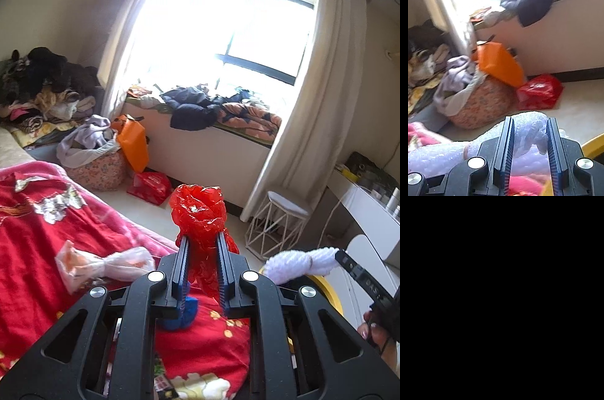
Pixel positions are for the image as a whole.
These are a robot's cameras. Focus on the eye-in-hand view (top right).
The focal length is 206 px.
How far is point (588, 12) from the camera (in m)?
1.28
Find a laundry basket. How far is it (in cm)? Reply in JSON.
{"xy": [480, 105], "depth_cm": 148.1}
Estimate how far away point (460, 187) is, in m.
0.06
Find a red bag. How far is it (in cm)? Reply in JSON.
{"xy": [540, 89], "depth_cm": 150.4}
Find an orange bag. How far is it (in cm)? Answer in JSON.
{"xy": [500, 62], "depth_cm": 155.0}
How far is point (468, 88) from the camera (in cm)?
143.8
